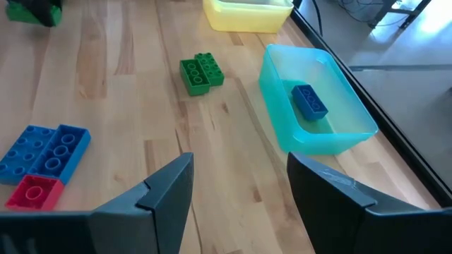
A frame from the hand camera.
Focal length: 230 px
<question>Rejecting the object shown higher in the frame, which of the green block located at (195, 80) or the shorter red block located at (37, 194) would be chosen?</question>
<answer>The shorter red block</answer>
<question>If the green block located at (195, 80)'s image x-coordinate (increasing rightward) were mistakenly reported using the shorter red block located at (37, 194)'s, would the value be too small or too large?</question>
<answer>Too small</answer>
<question>Which side of the green block located at (195, 80), left or right as the camera sees it, would you poke so that it slides closer to the blue block located at (311, 106)?</question>
<answer>Left</answer>
<question>Suppose the shorter red block located at (37, 194) and the blue block located at (311, 106) swapped spots. In the image, which side of the blue block located at (311, 106) would the shorter red block located at (37, 194) then be on: right or left?</question>
<answer>Right</answer>
<question>If paint floods the photo upward from the bottom, does the blue block located at (311, 106) stay clear of it longer than the shorter red block located at (37, 194)?</question>
<answer>Yes</answer>
<question>A rangefinder aimed at the blue block located at (311, 106) accidentally measured the shorter red block located at (37, 194) instead. Is the resulting reading for the blue block located at (311, 106) too high or too low?</question>
<answer>Too low</answer>
